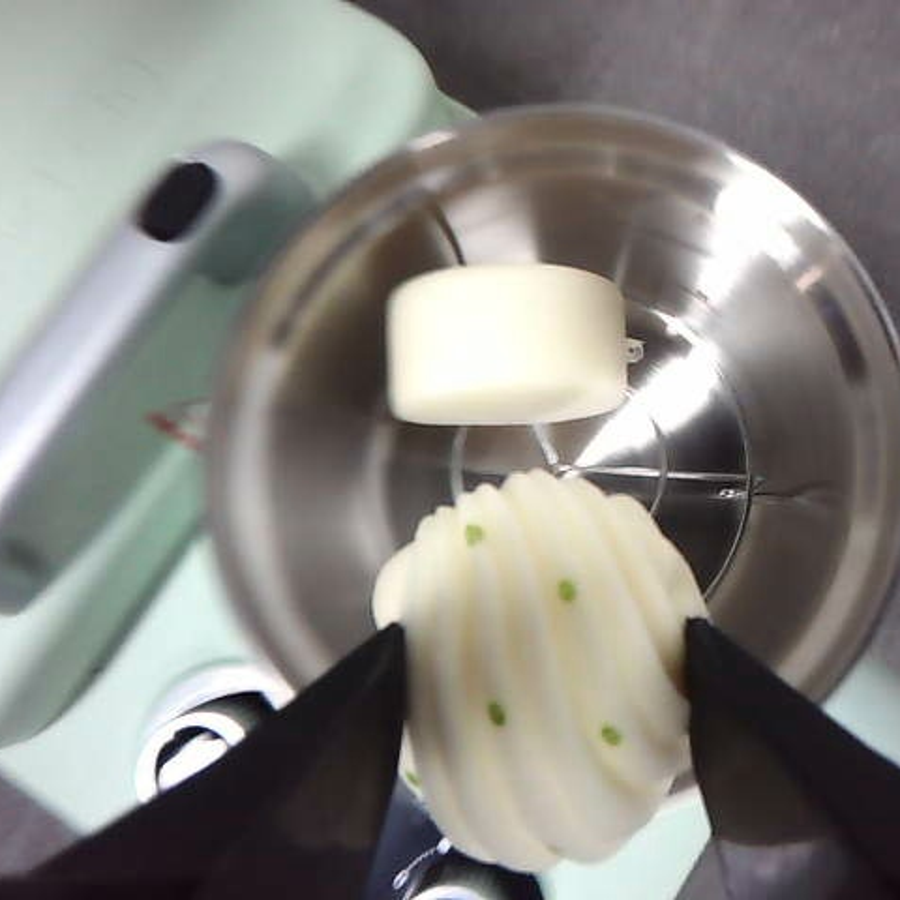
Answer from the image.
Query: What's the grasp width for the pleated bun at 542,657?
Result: I'd estimate 3.7 cm.
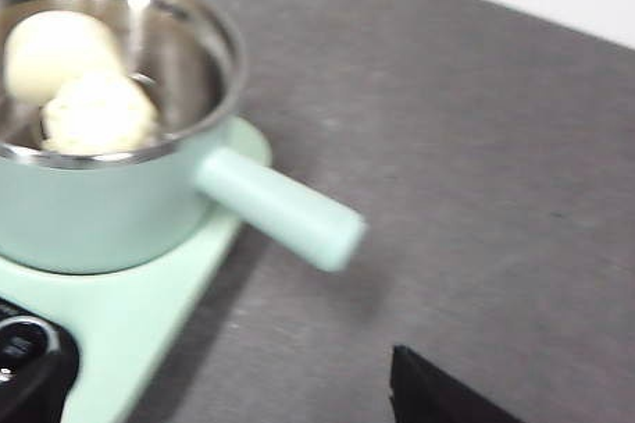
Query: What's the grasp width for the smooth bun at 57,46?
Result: I'd estimate 4.2 cm.
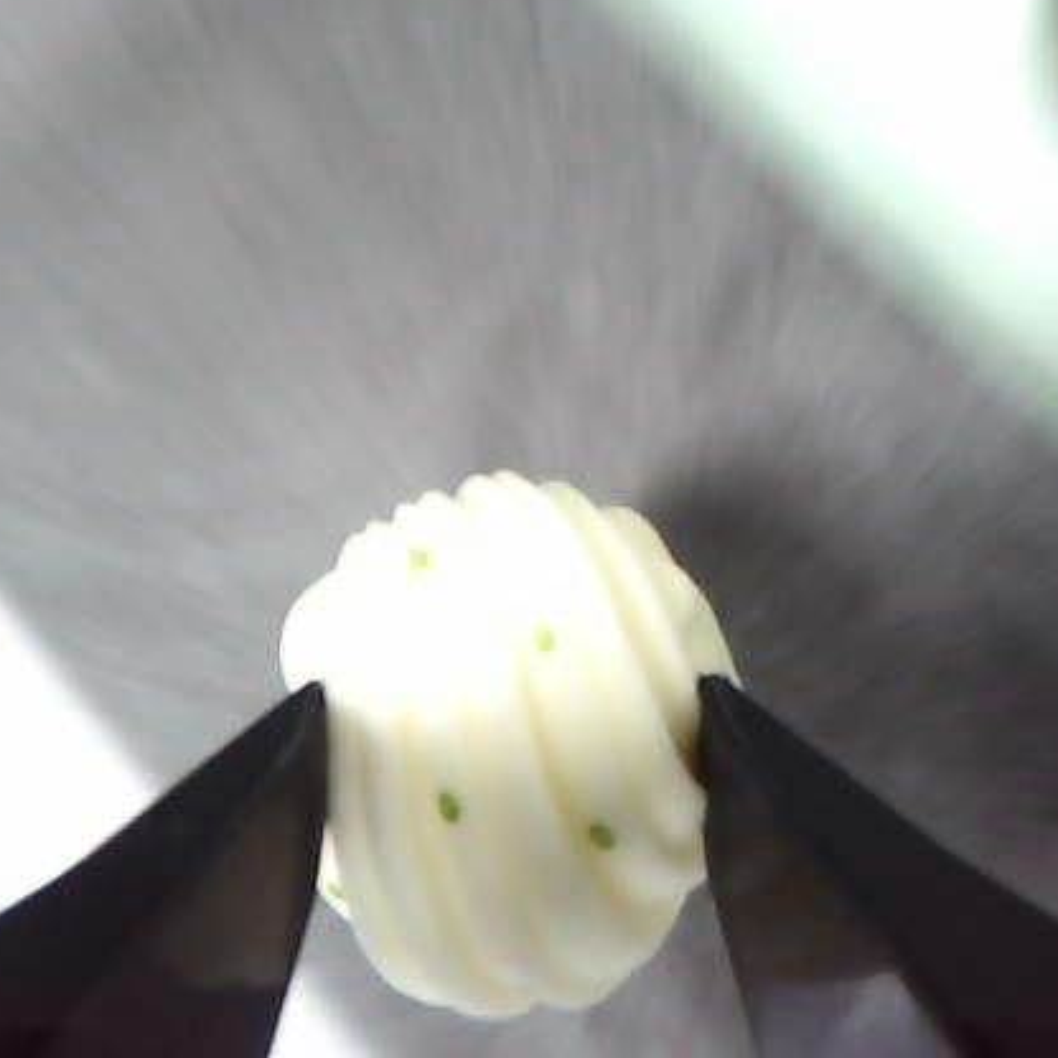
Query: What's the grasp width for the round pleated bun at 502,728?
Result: I'd estimate 3.7 cm.
